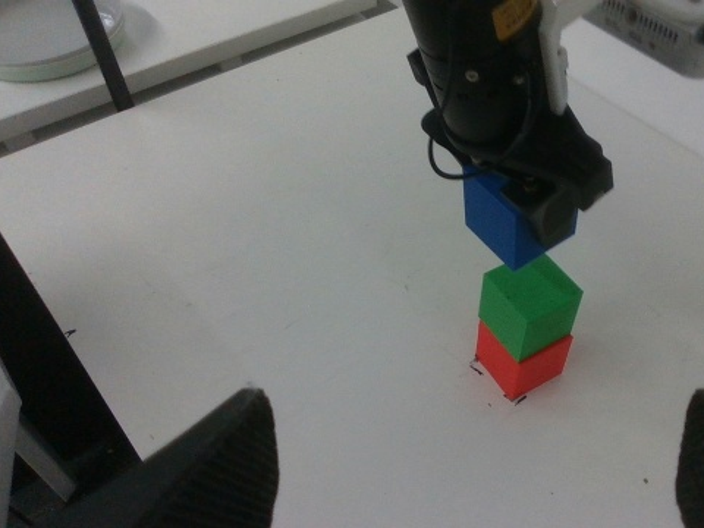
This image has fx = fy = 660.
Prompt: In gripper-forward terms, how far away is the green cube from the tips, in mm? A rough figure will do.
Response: 304mm

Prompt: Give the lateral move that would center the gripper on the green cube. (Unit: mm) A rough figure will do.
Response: right 51mm

